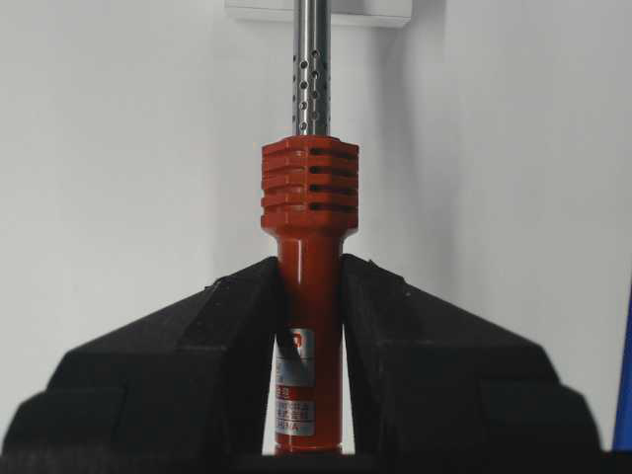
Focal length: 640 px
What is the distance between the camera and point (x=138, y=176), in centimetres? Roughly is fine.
Estimated at 21 centimetres.

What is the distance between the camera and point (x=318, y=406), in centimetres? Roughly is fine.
Estimated at 15 centimetres.

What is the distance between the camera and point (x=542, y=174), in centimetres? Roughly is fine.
Estimated at 22 centimetres.

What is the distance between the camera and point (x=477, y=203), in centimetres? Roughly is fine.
Estimated at 22 centimetres.

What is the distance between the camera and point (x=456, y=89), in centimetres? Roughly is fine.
Estimated at 21 centimetres.

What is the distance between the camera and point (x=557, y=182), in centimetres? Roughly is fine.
Estimated at 22 centimetres.

